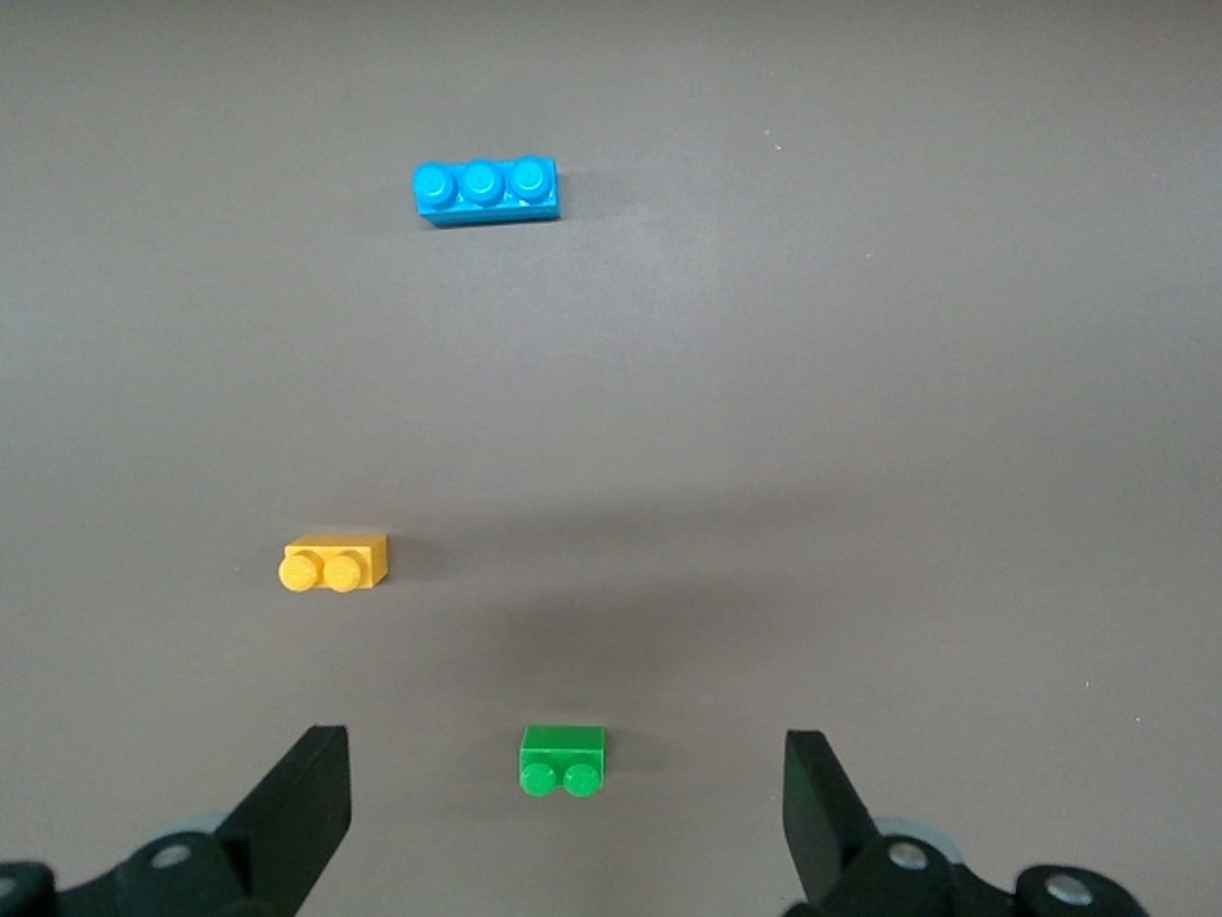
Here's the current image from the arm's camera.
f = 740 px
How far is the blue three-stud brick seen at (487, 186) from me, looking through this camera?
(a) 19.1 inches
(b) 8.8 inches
a
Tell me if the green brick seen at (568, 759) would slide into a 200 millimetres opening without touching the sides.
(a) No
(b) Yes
b
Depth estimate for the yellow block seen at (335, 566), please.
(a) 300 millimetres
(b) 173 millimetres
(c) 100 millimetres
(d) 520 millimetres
d
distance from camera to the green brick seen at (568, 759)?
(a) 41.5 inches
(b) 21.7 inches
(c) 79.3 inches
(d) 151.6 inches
b
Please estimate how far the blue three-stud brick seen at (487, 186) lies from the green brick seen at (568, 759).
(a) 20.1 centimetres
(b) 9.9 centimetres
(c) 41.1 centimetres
c
